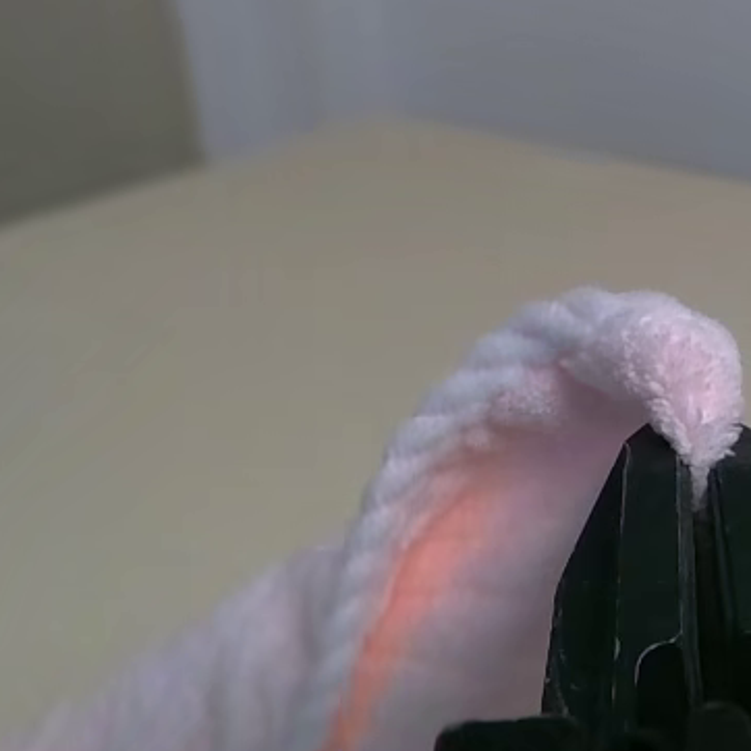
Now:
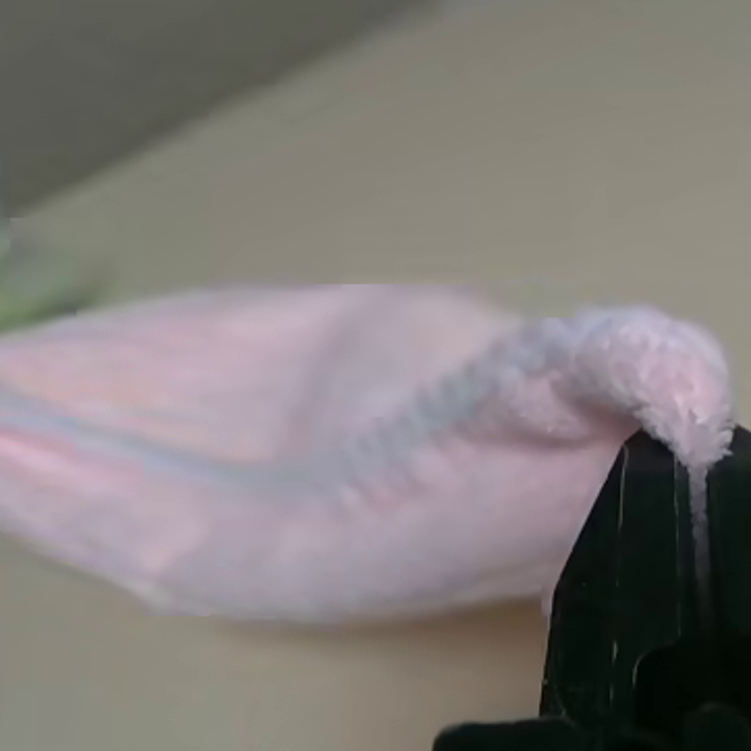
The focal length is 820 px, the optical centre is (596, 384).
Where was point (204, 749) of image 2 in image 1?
out of view
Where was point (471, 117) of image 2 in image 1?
[240, 311]
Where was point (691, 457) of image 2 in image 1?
moved
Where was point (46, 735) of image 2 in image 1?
out of view
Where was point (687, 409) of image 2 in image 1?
moved
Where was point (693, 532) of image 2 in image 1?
on the gripper
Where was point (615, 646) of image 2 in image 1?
on the gripper
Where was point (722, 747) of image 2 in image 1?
on the gripper
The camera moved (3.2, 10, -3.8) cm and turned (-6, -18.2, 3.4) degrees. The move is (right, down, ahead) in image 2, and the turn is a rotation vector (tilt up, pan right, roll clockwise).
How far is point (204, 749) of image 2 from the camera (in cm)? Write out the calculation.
Match in image 1: out of view, so can't triangulate
Depth ≈ 23.2 cm
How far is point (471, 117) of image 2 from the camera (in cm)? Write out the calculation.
Match in image 1: (240, 311)
Lens distortion: small
Corrected for the turn = (240, 311) rotated by (6, 18.2, -3.4) degrees = (512, 245)
Parallax in y = 245 - 117 = 128 px
Pixels from centre = 245 - 384 = -139 px
Depth = (focal length × move down - pixels from centre × move ahead) / parallax = (820 × 10 - (-139) × (-3.8)) / 128 = (8200 - 528.2) / 128 = 7671.8 / 128 = 59.9 cm
